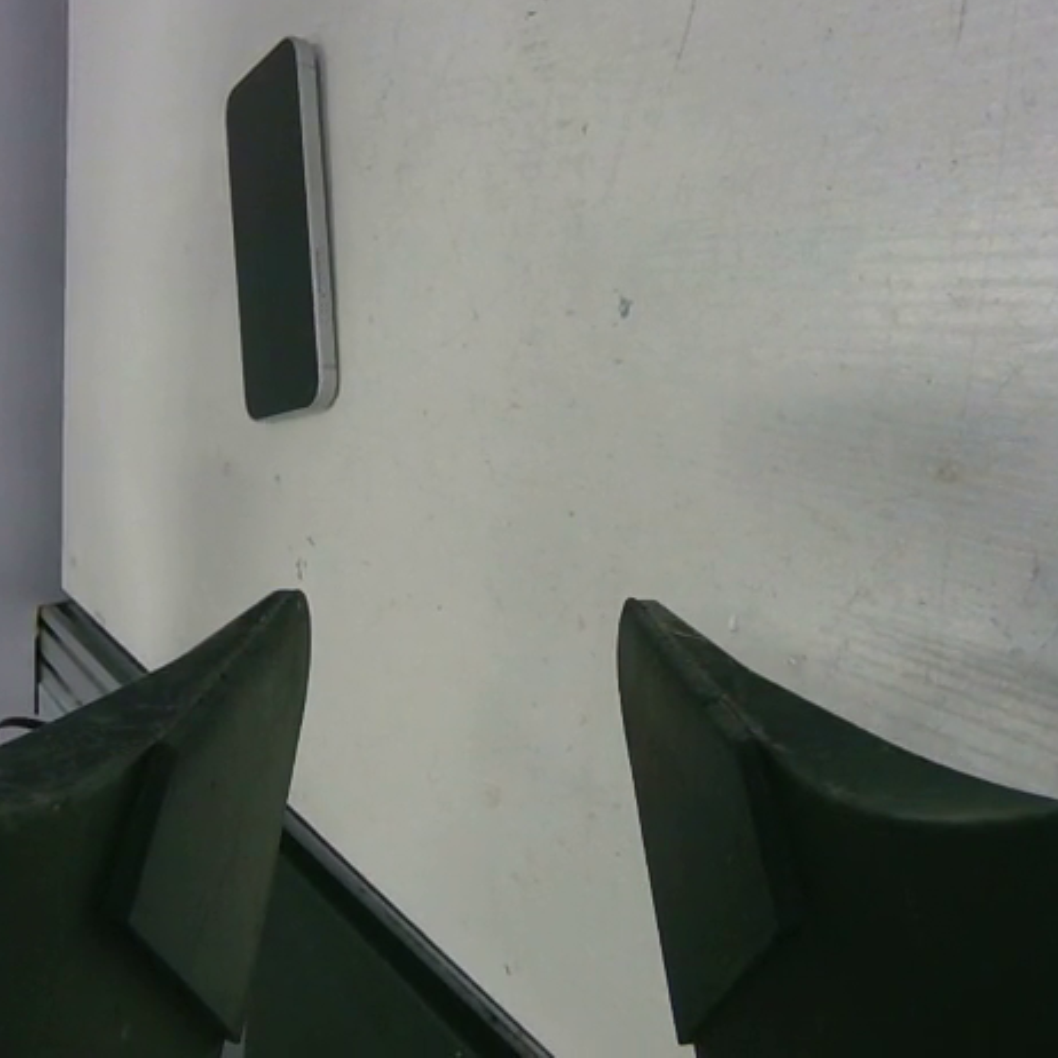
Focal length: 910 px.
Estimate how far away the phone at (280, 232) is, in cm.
36.5
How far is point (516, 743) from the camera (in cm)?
27.6
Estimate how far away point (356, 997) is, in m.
0.358
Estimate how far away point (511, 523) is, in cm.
27.3
